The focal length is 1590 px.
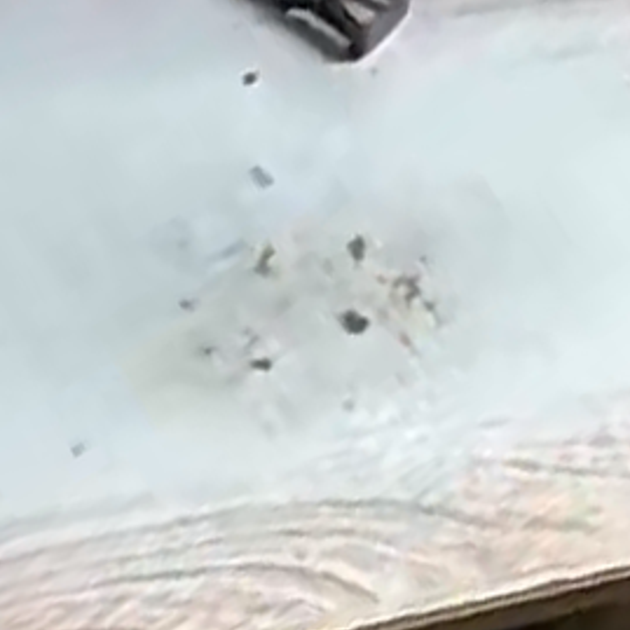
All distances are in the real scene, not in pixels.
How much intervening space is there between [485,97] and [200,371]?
0.109 meters

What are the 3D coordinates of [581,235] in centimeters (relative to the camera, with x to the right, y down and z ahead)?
(6.8, -2.0, 40.7)

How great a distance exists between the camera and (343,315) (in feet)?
1.313

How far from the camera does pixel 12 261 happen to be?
40.8 centimetres

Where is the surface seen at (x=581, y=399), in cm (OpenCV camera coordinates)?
(6.5, 2.1, 38.8)

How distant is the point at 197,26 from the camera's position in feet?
1.433

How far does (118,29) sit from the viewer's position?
437mm

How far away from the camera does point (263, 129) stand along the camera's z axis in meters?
0.423

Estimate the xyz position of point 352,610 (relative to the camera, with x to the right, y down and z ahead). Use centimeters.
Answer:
(0.9, 6.8, 36.7)

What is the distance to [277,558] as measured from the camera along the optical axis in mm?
372

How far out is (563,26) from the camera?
0.435 m

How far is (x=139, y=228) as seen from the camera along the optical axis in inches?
16.22

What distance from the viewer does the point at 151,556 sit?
1.222 feet

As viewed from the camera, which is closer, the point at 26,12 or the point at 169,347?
the point at 169,347

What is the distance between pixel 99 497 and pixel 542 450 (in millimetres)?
106

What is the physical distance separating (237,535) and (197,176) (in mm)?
99

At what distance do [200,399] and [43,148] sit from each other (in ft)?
0.276

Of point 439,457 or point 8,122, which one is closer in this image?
point 439,457

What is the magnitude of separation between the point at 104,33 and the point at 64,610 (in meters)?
0.161

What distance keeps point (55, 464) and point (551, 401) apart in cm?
12.1
